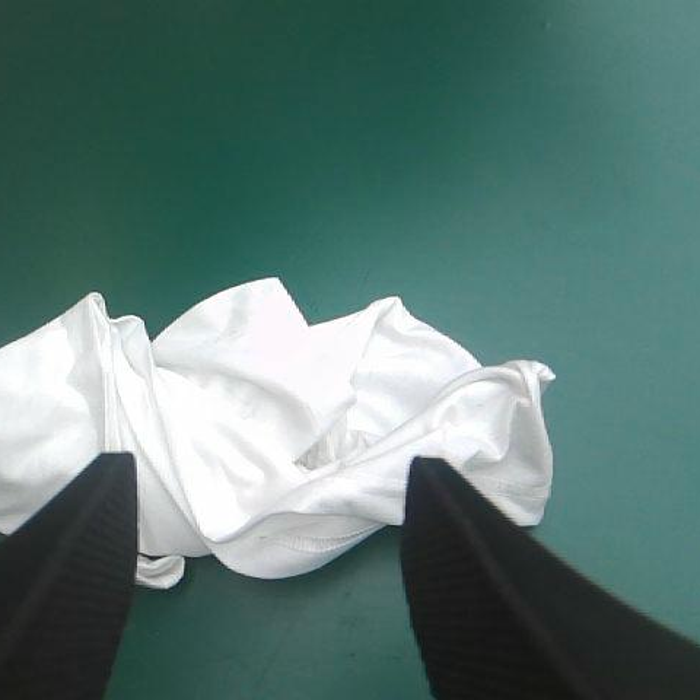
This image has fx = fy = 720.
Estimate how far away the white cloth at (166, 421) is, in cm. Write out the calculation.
Physical size ≈ 13.2 cm
Endpoints: (146, 584), (180, 318)
Size in pixels = √((180 − 146)² + (584 − 318)²) = 268 px
Depth = focal length × physical size / size in pixels = 720 × 13.2 / 268 = 35.5 cm
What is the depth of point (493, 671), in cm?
8.0
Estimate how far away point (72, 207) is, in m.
0.47
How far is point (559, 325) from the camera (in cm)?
37.7
